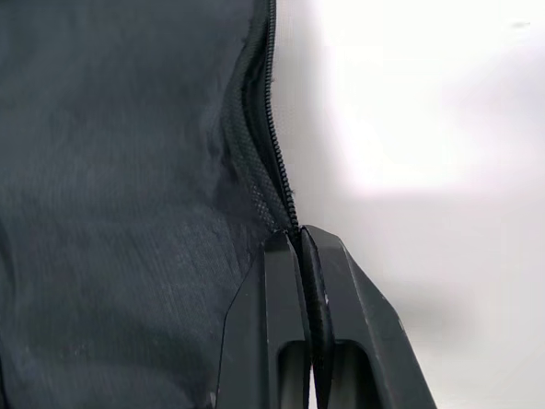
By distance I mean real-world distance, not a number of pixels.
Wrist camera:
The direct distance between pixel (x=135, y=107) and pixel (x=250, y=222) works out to 72 millimeters.
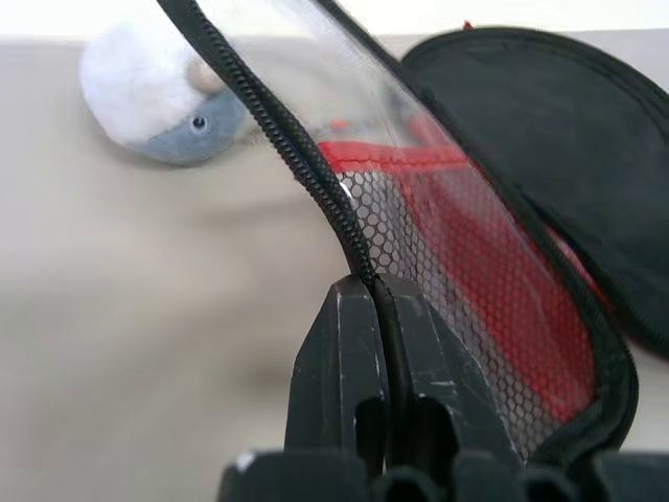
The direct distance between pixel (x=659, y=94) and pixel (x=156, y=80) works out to 343 millimeters.
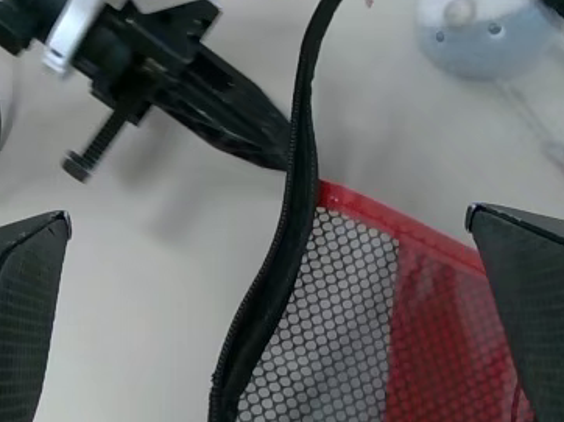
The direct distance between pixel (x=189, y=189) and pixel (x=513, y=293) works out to 205 millimeters.
